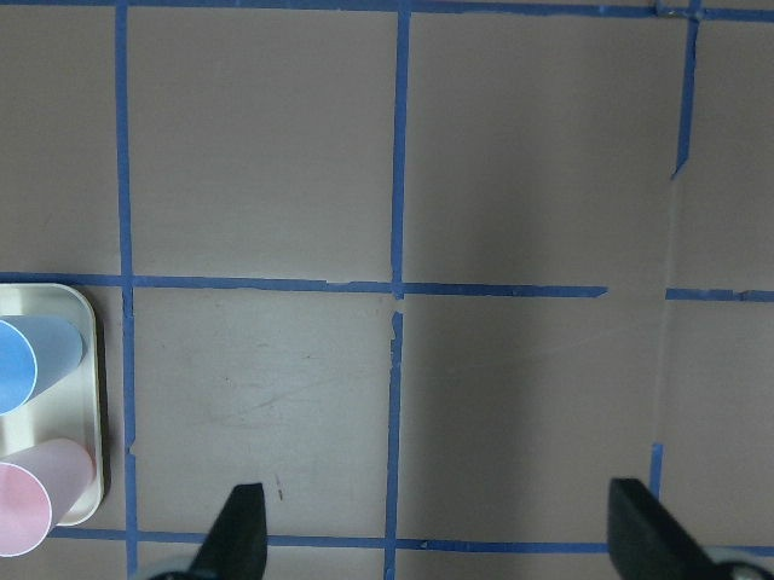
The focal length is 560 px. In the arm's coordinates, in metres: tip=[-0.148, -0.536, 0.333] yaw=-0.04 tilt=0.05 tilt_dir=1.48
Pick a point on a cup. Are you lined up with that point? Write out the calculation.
Cup: pixel (44, 477)
Where the gripper would land: (406, 333)
Error right in the picture ≈ -0.286 m
Error up in the picture ≈ -0.097 m
Picture right, in the arm's axes = (cos(yaw), sin(yaw)) = (cos(-0.04), sin(-0.04)) = (0.999, -0.040)
Picture up, in the arm's axes = (-sin(yaw), cos(yaw)) = (0.040, 0.999)
Move = error right × picture right + error up × picture up = -0.286 × (0.999, -0.040) + (-0.097) × (0.040, 0.999) = (-0.290, -0.085) m
New position = tip + move = (-0.148, -0.536) + (-0.290, -0.085) = (-0.438, -0.621) m
Distance to move = √((-0.290)² + (-0.085)²) = 0.302 m
Lined up (within 0.02 m)? 0.302 ≥ 0.02, so no
